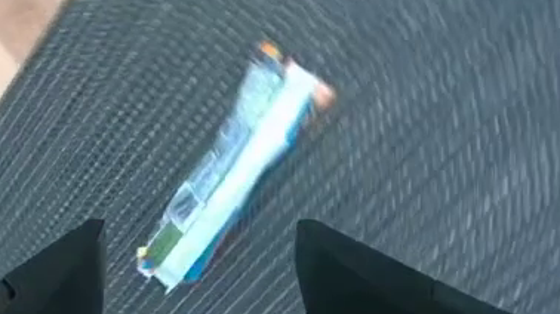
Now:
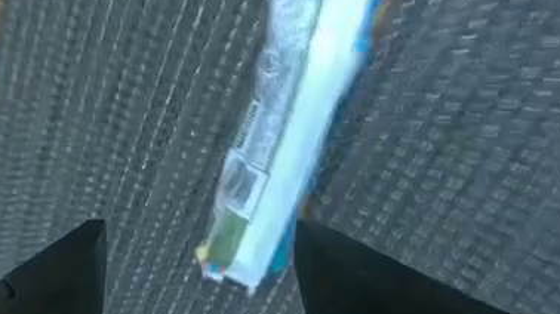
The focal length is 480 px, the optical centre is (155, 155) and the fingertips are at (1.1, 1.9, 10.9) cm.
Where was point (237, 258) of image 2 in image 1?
[165, 262]
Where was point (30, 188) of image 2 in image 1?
[22, 170]
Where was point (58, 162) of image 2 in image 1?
[52, 156]
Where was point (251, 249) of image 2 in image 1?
[177, 257]
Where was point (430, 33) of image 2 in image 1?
[336, 142]
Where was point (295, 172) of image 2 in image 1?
[225, 208]
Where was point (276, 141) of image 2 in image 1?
[217, 183]
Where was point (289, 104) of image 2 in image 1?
[232, 160]
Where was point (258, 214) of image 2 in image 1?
[191, 231]
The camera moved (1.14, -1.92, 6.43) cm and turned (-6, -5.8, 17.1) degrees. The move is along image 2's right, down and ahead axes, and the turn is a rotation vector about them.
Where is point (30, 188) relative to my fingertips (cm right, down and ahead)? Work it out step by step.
Same point in image 1: (22, 170)
Lens distortion: small
With the camera's turn undone = (22, 170) rotated by (6, 5.8, -17.1) degrees = (75, 151)
Shift in x = 75 - 30 = 45 px
Pixels from centre = 75 - 155 = -80 px
Depth = (focal length * move right - pixels from centre * move ahead) / shift = (480 * 1.14 - (-80) * 6.43) / 45 = (547.2 - (-514.4)) / 45 = 1061.6 / 45 = 23.6 cm
Right of the camera = (x - centre x) * depth / focal length = (30 - 155) * 23.6 / 480 = -6.1 cm
Down from the camera = (y - centre y) * depth / focal length = (188 - 155) * 23.6 / 480 = 1.6 cm
From the fingertips = (right, down, depth) - fingertips = (-6.1, 1.6, 23.6) - (1.1, 1.9, 10.9) = (-7.2, -0.3, 12.7) cm
If I closed now, would that point be between the fingertips? no
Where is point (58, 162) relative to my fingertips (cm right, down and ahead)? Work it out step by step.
Same point in image 1: (52, 156)
Lens distortion: small
With the camera's turn undone = (52, 156) rotated by (6, 5.8, -17.1) degrees = (98, 129)
Shift in x = 98 - 58 = 40 px
Pixels from centre = 98 - 155 = -57 px
Depth = (focal length * move right - pixels from centre * move ahead) / shift = (480 * 1.14 - (-57) * 6.43) / 40 = (547.2 - (-366.51)) / 40 = 913.71 / 40 = 22.8 cm
Right of the camera = (x - centre x) * depth / focal length = (58 - 155) * 22.8 / 480 = -4.6 cm
Down from the camera = (y - centre y) * depth / focal length = (162 - 155) * 22.8 / 480 = 0.3 cm
From the fingertips = (right, down, depth) - fingertips = (-4.6, 0.3, 22.8) - (1.1, 1.9, 10.9) = (-5.7, -1.6, 11.9) cm
If I closed now, would that point be between the fingertips? no
